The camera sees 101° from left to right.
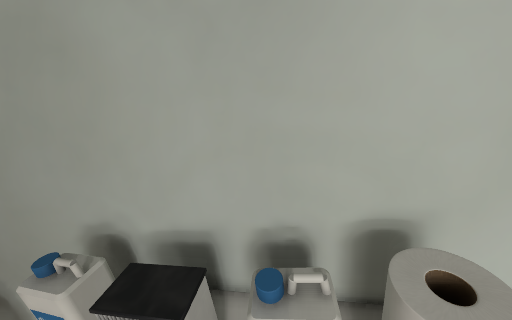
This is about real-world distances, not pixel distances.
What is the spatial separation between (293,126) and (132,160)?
0.318 metres

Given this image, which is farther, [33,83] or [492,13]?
[33,83]

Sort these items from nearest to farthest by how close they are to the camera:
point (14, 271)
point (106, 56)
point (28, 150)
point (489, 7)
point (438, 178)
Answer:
point (489, 7), point (438, 178), point (106, 56), point (28, 150), point (14, 271)

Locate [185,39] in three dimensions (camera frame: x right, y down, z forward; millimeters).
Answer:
(-105, -179, 313)

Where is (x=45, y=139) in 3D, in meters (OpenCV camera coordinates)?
(-0.436, -0.042, 0.436)

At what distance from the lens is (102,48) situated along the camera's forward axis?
0.342m

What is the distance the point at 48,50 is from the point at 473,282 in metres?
0.682

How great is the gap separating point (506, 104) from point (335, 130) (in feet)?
0.684

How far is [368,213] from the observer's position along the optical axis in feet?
1.191

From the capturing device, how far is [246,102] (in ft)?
1.086

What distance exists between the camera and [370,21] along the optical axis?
0.869 ft

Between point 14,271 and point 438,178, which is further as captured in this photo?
point 14,271

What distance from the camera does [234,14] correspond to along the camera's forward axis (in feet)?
0.950

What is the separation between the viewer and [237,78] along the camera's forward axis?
1.050 ft

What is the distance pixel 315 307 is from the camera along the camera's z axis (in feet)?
0.853

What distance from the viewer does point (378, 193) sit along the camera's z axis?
1.137ft

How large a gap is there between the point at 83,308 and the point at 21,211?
1.264 feet

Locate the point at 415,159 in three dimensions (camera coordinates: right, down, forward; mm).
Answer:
(240, -1, 316)

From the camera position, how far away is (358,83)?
29.3cm

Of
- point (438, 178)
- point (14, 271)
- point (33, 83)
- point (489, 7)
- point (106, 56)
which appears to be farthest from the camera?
point (14, 271)

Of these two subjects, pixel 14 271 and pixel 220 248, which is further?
pixel 14 271

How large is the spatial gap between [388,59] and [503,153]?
0.210 meters

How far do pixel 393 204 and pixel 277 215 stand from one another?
0.196 m
